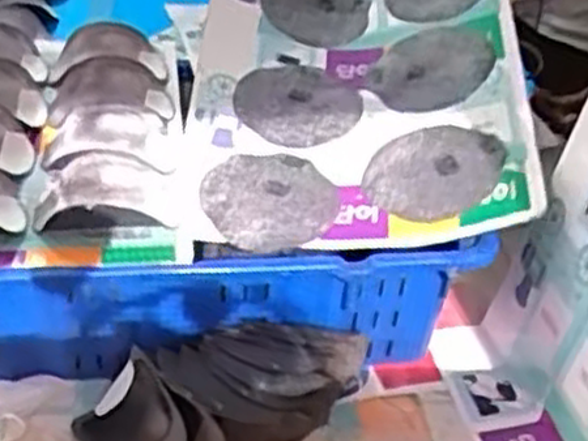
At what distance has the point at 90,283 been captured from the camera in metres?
0.922

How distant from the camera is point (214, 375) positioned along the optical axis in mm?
889

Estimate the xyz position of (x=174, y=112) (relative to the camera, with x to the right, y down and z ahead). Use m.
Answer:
(-0.141, -0.125, 1.118)

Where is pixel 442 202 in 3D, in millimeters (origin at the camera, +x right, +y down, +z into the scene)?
(160, -18, 1046)

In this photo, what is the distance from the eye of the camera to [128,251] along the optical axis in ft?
3.044

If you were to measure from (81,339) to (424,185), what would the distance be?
1.338 ft

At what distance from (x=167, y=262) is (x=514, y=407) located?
40.3cm

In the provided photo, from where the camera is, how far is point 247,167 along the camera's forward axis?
1.057m

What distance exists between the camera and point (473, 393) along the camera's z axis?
3.410 ft

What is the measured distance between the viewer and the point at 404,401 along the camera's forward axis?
1021mm

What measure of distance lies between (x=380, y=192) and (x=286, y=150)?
0.403 ft

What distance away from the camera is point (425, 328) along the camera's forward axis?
101.0 cm

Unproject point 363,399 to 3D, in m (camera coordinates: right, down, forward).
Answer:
(0.075, 0.193, 1.014)

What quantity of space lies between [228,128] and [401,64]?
25.3 centimetres

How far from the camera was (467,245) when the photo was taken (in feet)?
3.175

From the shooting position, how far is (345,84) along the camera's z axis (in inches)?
47.29

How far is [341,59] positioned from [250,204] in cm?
32.9
